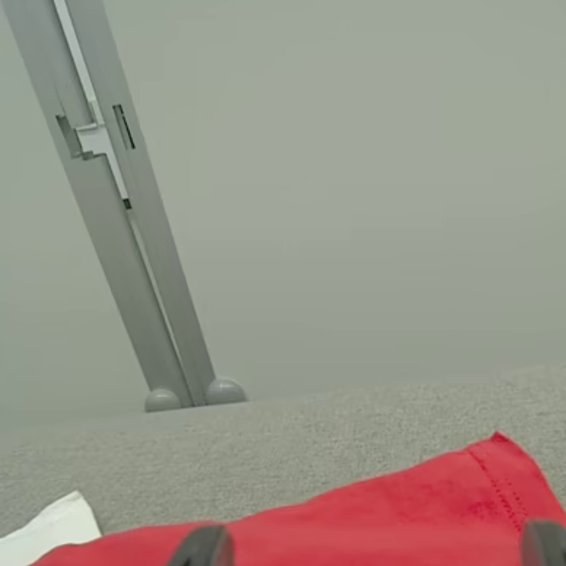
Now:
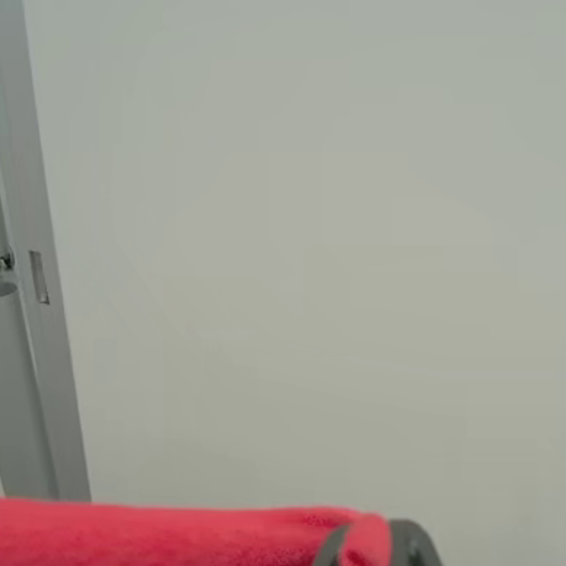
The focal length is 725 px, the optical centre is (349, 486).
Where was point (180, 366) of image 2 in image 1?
[242, 161]
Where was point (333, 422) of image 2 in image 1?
[370, 166]
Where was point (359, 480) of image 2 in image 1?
[403, 213]
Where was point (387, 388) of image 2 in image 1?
[403, 119]
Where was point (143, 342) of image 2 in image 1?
[210, 149]
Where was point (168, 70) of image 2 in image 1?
out of view
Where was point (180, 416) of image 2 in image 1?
[252, 207]
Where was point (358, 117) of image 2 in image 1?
out of view
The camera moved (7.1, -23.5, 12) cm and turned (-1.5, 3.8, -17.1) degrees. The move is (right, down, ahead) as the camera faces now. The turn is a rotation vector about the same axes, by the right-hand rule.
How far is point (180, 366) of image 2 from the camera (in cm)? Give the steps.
Match in image 1: (242, 161)
Lens distortion: small
Without the rotation = (242, 161) rotated by (1.5, -3.8, 17.1) degrees = (297, 111)
Shift in y = 111 - 366 = -255 px
Pixels from centre = 111 - 486 = -375 px
Depth = (focal length * move down - pixels from centre * move ahead) / shift = (725 * (-23.5) - (-375) * 12) / (-255) = (-17037.5 - (-4500)) / (-255) = -12537.5 / (-255) = 49.2 cm
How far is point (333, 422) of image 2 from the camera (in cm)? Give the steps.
Match in image 1: (370, 166)
Lens distortion: small
Without the rotation = (370, 166) rotated by (1.5, -3.8, 17.1) degrees = (419, 158)
Shift in y = 158 - 422 = -264 px
Pixels from centre = 158 - 486 = -328 px
Depth = (focal length * move down - pixels from centre * move ahead) / shift = (725 * (-23.5) - (-328) * 12) / (-264) = (-17037.5 - (-3936)) / (-264) = -13101.5 / (-264) = 49.6 cm
